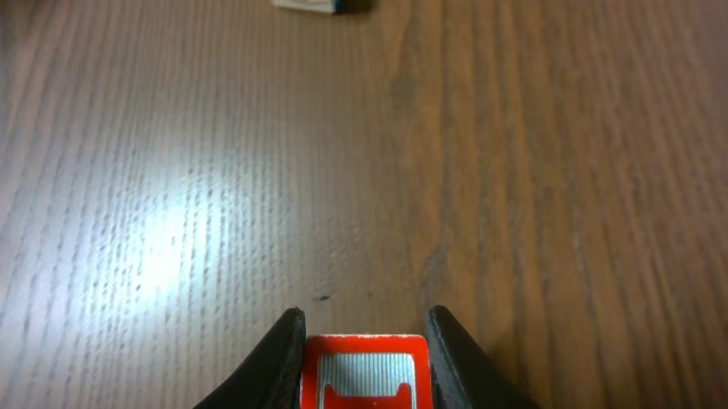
<question>Figure out the depth difference between the spot at pixel (61,120) and the closer spot at pixel (331,305)
Use meters. Use a full sentence.</question>
<answer>Behind the spot at pixel (331,305), at a greater camera distance, sits the spot at pixel (61,120), by 0.030 meters.</answer>
<question>depth from camera for the spot at pixel (664,257)
Use meters. Use a full sentence.</question>
<answer>The camera depth at the spot at pixel (664,257) is 0.137 meters.</answer>
<question>Given 0.3 meters, is the spot at pixel (402,82) nearer the camera than that?</question>
<answer>Yes.</answer>
<question>Camera distance of the spot at pixel (615,281), in meters? Use a full sentence.</question>
<answer>The estimated depth of the spot at pixel (615,281) from the camera is 0.136 meters.</answer>
<question>At what distance from the camera does the spot at pixel (666,149) appear, in meters? Use a full sentence.</question>
<answer>The spot at pixel (666,149) has a depth from the camera of 0.149 meters.</answer>
<question>Give me the range from the camera to the spot at pixel (581,331). Use meters. Use a full sentence.</question>
<answer>The camera depth at the spot at pixel (581,331) is 0.132 meters.</answer>
